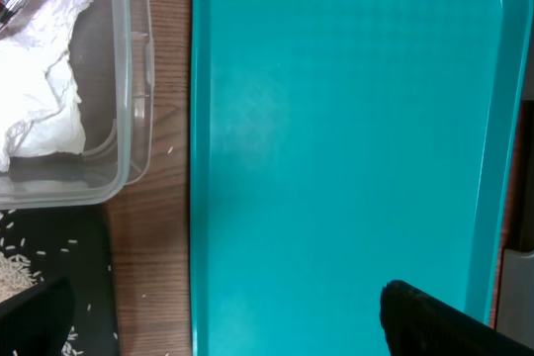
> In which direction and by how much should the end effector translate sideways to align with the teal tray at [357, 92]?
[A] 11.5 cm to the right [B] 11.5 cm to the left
[A]
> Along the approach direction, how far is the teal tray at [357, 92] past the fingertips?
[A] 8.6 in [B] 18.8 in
[A]
